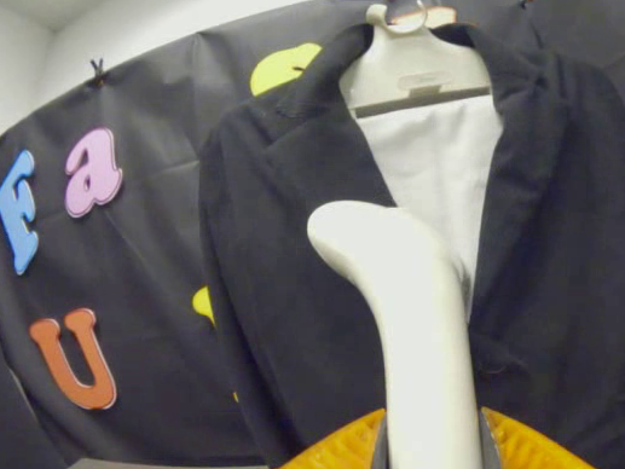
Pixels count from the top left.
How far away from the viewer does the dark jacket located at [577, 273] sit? 250 mm
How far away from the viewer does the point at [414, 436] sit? 100 mm
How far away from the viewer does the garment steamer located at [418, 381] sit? 111 mm
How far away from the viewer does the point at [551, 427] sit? 226 mm
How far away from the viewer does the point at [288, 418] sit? 291 mm
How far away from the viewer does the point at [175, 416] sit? 790 mm
